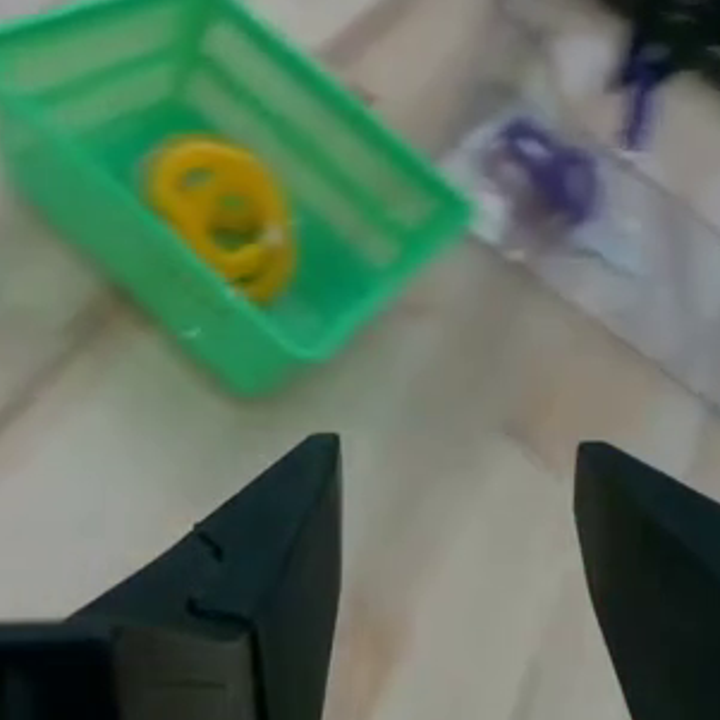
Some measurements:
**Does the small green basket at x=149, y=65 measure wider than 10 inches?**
Nope.

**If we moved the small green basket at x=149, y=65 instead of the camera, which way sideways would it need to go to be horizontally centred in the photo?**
Right.

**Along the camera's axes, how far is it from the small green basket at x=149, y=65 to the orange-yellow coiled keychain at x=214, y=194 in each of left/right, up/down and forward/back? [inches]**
Right 1.3 inches, down 2.3 inches, back 0.8 inches.

